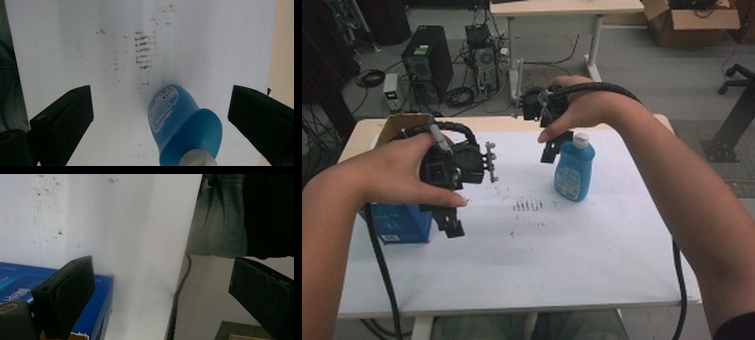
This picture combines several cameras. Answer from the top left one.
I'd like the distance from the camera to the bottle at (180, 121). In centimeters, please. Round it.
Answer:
roughly 17 centimeters
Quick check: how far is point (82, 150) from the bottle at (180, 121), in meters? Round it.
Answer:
roughly 0.25 meters
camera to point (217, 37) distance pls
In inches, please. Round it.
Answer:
roughly 12 inches
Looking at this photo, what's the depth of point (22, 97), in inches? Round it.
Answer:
roughly 16 inches
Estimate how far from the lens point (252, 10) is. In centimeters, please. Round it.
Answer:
roughly 29 centimeters
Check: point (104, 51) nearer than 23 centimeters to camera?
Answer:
no
